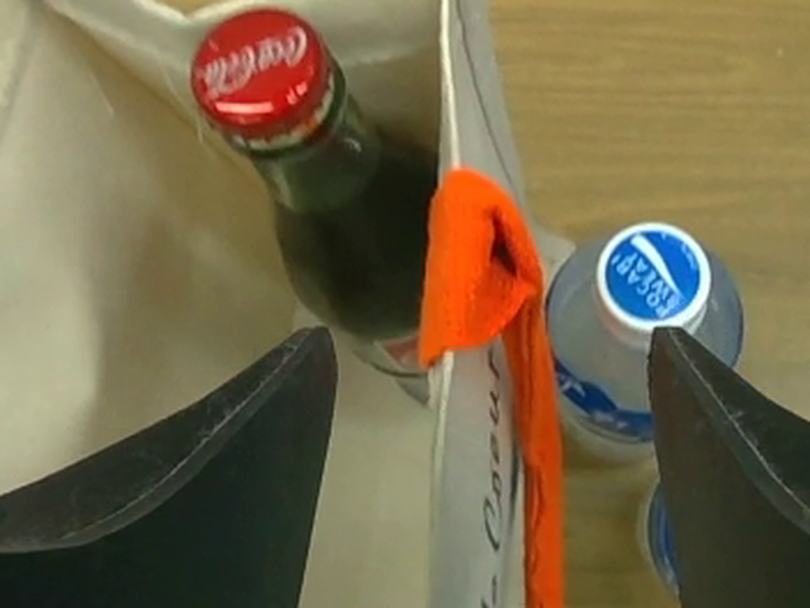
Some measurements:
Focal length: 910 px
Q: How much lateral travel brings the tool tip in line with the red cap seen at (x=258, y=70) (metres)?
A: left 0.044 metres
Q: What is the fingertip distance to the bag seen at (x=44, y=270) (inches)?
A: 6.3 inches
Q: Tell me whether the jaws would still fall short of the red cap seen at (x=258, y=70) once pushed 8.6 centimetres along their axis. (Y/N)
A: N
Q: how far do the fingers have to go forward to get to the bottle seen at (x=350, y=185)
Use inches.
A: 2.5 inches
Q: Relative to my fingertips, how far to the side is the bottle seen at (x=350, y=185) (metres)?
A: left 0.034 metres
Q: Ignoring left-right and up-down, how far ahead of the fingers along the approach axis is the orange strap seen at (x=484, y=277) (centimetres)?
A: 3.1 centimetres
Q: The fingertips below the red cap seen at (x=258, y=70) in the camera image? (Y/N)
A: Y
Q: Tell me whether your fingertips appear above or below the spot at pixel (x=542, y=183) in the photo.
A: below
